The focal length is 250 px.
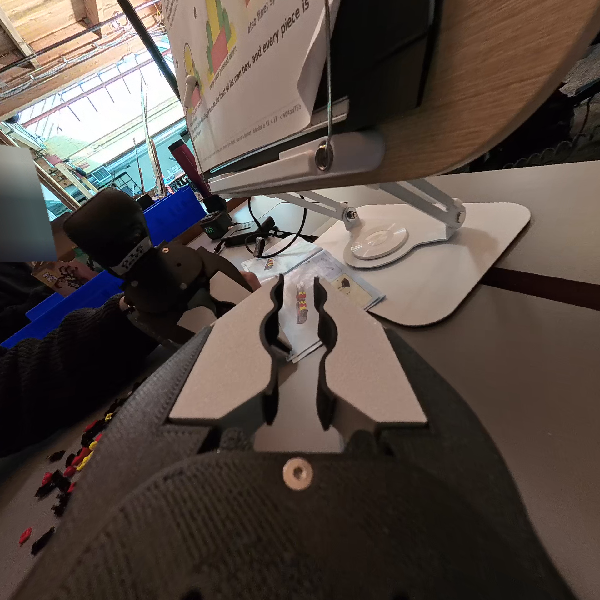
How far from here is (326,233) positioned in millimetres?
376

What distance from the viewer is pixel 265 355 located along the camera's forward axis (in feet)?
0.27

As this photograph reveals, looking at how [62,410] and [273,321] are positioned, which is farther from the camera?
[62,410]

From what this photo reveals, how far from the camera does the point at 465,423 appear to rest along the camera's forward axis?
0.06 metres

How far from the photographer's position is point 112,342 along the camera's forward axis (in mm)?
299

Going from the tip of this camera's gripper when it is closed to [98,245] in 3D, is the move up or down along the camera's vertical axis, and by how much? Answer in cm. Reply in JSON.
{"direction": "up", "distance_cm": 2.1}

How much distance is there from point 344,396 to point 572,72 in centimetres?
287.7

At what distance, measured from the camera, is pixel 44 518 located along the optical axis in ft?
0.77

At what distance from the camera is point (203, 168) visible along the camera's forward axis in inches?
11.08

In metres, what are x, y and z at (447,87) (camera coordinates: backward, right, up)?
(-0.083, 0.049, 0.070)

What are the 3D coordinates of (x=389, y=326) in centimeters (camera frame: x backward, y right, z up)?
(-20.7, 7.4, -2.1)

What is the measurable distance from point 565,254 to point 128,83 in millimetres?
7290

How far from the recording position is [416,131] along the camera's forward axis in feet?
0.32

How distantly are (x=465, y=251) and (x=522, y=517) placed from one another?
0.22 metres

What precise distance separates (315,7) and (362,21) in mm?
29

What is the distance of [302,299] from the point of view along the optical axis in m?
0.29

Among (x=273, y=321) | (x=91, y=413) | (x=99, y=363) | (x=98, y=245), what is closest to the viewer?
(x=273, y=321)

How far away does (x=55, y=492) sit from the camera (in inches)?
10.02

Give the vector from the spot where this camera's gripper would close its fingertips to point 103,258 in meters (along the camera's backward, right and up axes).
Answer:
(-0.026, -0.139, 0.015)

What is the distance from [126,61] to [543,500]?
24.007ft

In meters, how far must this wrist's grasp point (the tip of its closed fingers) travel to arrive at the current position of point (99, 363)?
0.30

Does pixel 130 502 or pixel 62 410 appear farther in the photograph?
pixel 62 410

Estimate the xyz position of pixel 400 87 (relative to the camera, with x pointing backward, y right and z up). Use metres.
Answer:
(-0.089, 0.035, 0.075)

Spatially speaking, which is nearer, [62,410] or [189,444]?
[189,444]

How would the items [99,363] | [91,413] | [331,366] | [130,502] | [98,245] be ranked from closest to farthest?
[130,502]
[331,366]
[98,245]
[99,363]
[91,413]

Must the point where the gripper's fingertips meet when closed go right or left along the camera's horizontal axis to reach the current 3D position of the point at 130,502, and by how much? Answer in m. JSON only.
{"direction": "left", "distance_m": 0.031}

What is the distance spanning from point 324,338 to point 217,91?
217mm
